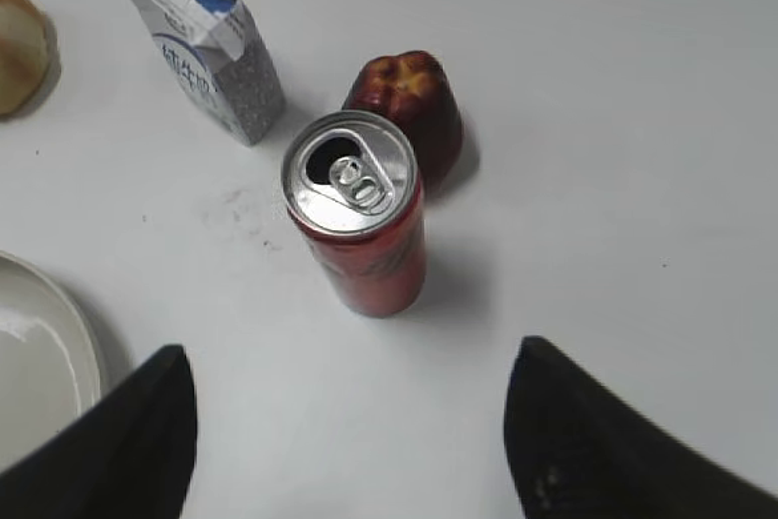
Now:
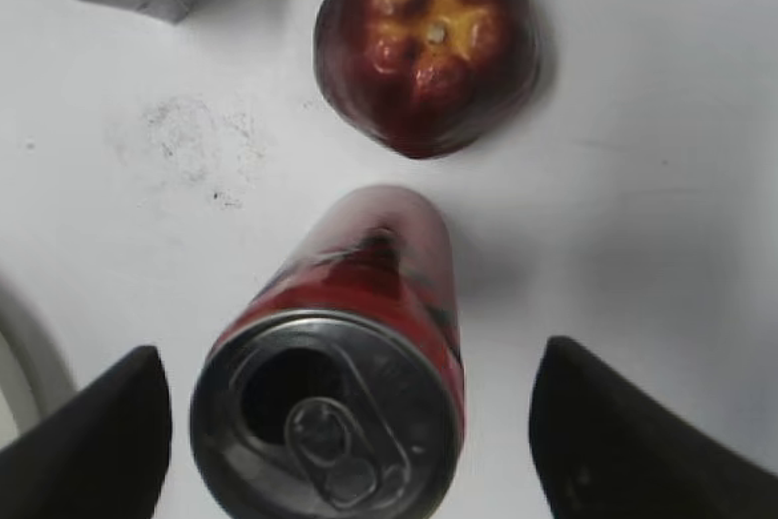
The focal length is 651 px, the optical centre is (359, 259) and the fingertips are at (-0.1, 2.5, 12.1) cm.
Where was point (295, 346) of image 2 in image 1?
[334, 135]
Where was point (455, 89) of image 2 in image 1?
[412, 107]
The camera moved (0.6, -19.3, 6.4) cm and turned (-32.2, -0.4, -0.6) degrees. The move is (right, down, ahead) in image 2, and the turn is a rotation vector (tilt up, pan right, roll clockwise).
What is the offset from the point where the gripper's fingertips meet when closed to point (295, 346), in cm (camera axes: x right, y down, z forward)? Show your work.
Match in image 1: (334, 135)
Lens distortion: small
With the camera's turn undone = (334, 135) rotated by (32.2, 0.4, 0.6) degrees = (335, -348)
Shift in y = -348 − 346 = -694 px
Pixels from centre = -348 − 259 = -607 px
Depth = (focal length × move down − pixels from centre × move ahead) ÷ shift = (651 × (-19.3) − (-607) × 6.4) ÷ (-694) = (-12564.3 − (-3884.8)) ÷ (-694) = -8679.5 ÷ (-694) = 12.5 cm
Right of the camera = (x − centre x) × depth ÷ focal length = (295 − 359) × 12.5 ÷ 651 = -1.2 cm
Down from the camera = (y − centre y) × depth ÷ focal length = (346 − 259) × 12.5 ÷ 651 = 1.7 cm
Offset = (right, down, depth) − fingertips = (-1.2, 1.7, 12.5) − (-0.1, 2.5, 12.1) = (-1.1, -0.8, 0.4) cm
Between the fingers? maybe
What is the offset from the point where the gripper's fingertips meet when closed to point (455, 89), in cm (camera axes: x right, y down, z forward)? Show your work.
Match in image 1: (412, 107)
Lens distortion: small
With the camera's turn undone = (412, 107) rotated by (32.2, 0.4, 0.6) degrees = (443, -399)
Shift in y = -399 − 89 = -488 px
Pixels from centre = -399 − 259 = -658 px
Depth = (focal length × move down − pixels from centre × move ahead) ÷ shift = (651 × (-19.3) − (-658) × 6.4) ÷ (-488) = (-12564.3 − (-4211.2)) ÷ (-488) = -8353.1 ÷ (-488) = 17.1 cm
Right of the camera = (x − centre x) × depth ÷ focal length = (455 − 359) × 17.1 ÷ 651 = 2.5 cm
Down from the camera = (y − centre y) × depth ÷ focal length = (89 − 259) × 17.1 ÷ 651 = -4.5 cm
Offset = (right, down, depth) − fingertips = (2.5, -4.5, 17.1) − (-0.1, 2.5, 12.1) = (2.6, -7.0, 5.0) cm
Between the fingers? no
